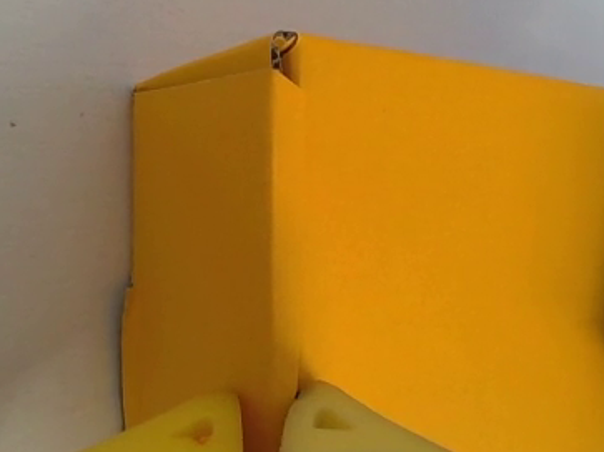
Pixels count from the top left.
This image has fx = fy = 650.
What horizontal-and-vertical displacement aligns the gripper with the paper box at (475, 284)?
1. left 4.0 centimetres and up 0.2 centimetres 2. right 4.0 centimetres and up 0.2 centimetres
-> 2. right 4.0 centimetres and up 0.2 centimetres
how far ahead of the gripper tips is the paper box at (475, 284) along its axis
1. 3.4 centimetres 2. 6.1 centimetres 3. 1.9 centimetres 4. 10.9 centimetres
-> 1. 3.4 centimetres
